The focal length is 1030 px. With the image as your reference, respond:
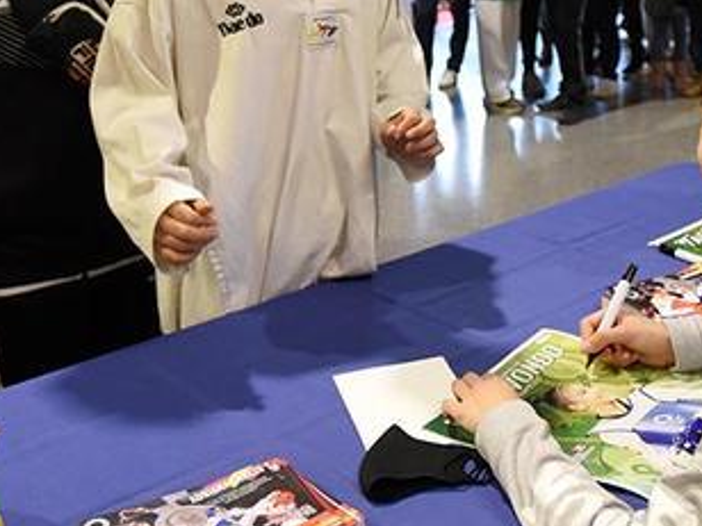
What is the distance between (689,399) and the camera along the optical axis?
4.33 ft

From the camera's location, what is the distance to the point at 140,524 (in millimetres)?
1090

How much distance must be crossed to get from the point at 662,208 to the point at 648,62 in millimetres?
5456

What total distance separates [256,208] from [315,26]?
11.9 inches

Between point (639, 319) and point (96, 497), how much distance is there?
2.42 feet

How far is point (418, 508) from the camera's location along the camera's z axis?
3.75ft

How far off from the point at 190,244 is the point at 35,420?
0.29 meters

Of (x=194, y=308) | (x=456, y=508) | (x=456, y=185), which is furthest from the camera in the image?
(x=456, y=185)

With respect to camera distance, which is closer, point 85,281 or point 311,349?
point 311,349

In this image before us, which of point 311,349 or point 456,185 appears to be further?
point 456,185

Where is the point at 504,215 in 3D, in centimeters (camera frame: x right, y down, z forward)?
(65, -20, 425)

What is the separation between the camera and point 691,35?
6.80 m

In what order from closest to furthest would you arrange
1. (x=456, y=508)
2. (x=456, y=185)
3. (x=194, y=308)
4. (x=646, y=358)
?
1. (x=456, y=508)
2. (x=646, y=358)
3. (x=194, y=308)
4. (x=456, y=185)

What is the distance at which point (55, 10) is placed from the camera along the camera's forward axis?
1.68 meters

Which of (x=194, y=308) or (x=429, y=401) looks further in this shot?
(x=194, y=308)

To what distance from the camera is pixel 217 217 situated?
1.58 metres

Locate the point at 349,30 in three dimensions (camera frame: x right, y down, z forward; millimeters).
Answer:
(0, -370, 1612)

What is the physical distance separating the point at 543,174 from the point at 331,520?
3.88 m

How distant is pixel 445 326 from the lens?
1556 millimetres

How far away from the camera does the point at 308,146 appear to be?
5.36 ft

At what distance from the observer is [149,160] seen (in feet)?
4.82

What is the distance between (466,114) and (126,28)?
456cm

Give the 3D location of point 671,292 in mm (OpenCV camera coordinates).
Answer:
(512, 46, 1614)
